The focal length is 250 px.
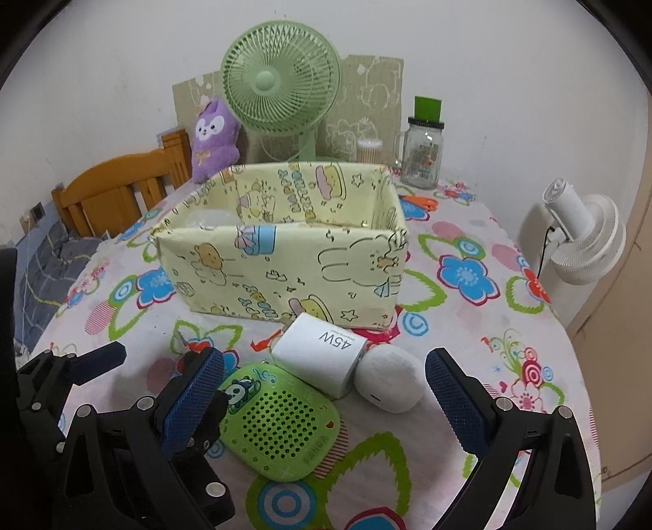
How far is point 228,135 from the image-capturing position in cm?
48.1

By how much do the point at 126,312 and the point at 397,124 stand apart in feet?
2.098

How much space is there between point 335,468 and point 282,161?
25.70 inches

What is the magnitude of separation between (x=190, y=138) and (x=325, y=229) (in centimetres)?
66.3

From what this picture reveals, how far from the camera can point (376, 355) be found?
0.173 metres

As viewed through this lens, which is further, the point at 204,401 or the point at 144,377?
the point at 144,377

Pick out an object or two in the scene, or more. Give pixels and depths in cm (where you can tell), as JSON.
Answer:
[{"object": "green desk fan", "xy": [281, 82], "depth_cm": 28.9}, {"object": "white fan", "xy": [587, 241]}, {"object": "white earbud case", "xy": [389, 379], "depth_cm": 15.8}, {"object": "purple plush", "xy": [214, 139], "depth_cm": 47.1}, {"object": "green perforated panda case", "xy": [281, 420], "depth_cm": 14.9}, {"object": "green lid", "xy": [428, 109], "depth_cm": 35.3}]

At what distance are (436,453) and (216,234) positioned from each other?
213 millimetres

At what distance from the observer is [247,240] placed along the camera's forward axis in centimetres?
15.6

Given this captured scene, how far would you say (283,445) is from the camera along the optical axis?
0.137 meters

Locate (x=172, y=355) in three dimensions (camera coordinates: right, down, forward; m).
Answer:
(-0.140, 0.070, 0.194)

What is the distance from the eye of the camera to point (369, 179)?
265mm

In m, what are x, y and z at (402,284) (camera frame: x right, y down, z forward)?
(0.082, 0.005, 0.254)

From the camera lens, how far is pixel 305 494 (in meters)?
0.116

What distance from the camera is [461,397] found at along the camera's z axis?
75 millimetres

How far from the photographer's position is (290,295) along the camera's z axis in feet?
0.618

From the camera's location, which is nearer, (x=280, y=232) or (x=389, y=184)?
(x=280, y=232)

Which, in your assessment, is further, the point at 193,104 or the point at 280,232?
the point at 193,104
